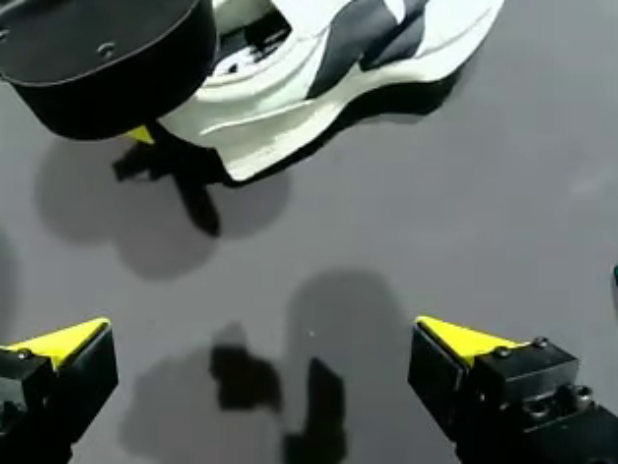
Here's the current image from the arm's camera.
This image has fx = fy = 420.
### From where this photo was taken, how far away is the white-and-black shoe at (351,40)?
216mm

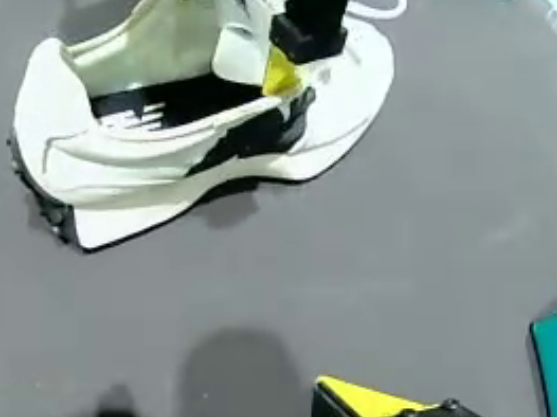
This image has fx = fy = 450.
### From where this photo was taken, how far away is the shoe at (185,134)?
225mm

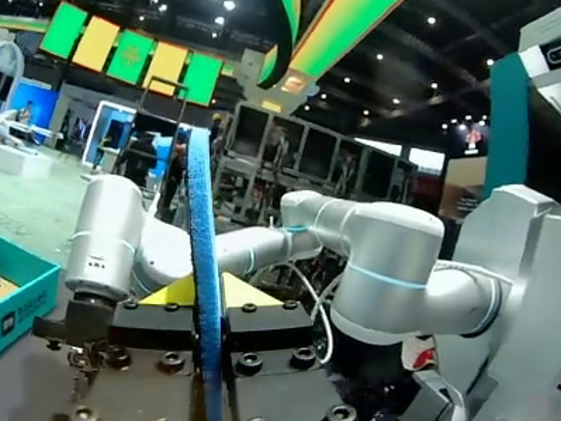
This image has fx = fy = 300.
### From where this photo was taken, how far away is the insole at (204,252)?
89mm

